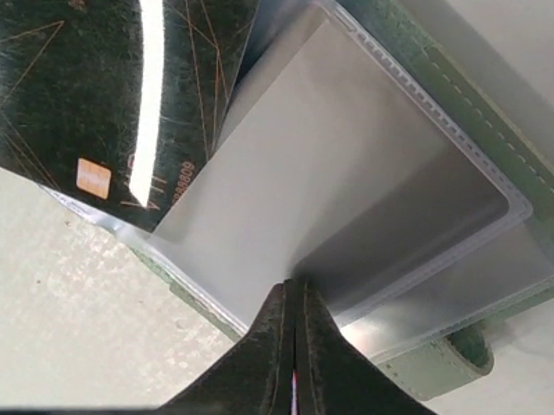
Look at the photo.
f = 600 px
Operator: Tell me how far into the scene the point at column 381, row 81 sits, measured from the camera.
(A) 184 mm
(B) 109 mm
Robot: B
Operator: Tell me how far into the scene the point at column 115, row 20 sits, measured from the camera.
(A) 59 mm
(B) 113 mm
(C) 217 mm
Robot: B
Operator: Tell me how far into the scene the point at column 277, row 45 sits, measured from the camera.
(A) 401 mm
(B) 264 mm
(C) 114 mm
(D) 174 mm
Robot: C
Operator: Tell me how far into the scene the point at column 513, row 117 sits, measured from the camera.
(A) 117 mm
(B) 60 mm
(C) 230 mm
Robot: A
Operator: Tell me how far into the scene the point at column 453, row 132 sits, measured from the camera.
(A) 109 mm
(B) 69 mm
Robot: A
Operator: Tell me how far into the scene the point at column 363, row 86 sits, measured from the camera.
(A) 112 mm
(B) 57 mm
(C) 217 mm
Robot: A
